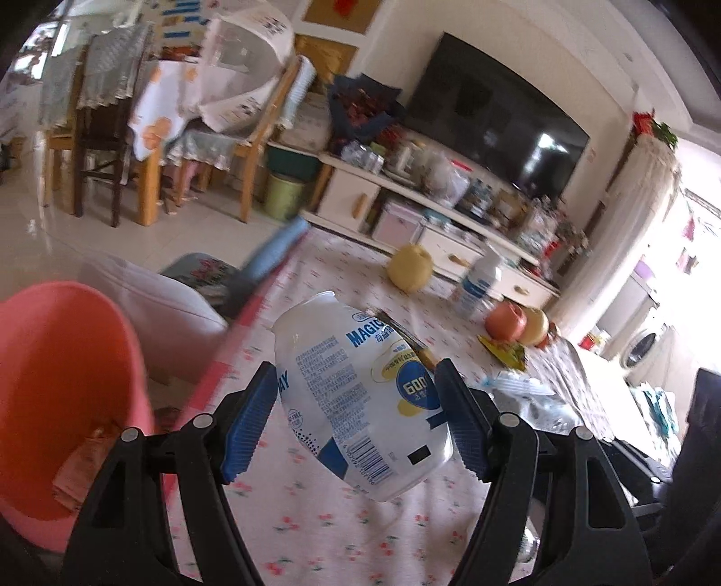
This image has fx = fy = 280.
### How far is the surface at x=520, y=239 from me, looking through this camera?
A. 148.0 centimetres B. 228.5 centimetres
A.

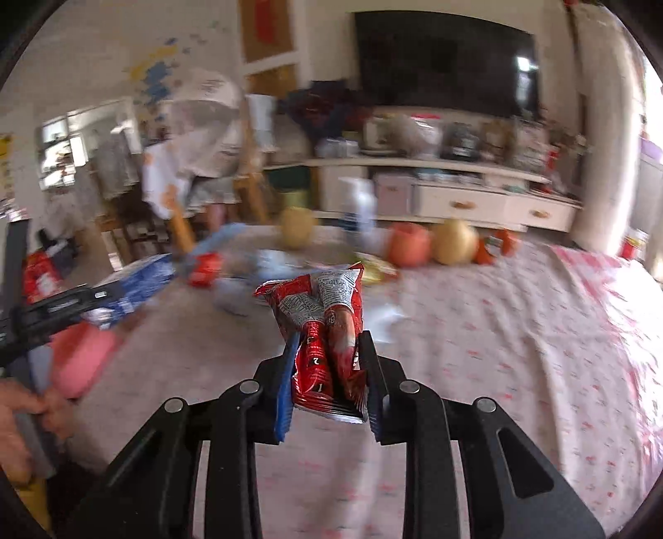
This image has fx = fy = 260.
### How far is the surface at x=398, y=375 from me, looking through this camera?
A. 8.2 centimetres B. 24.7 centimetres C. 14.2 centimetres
A.

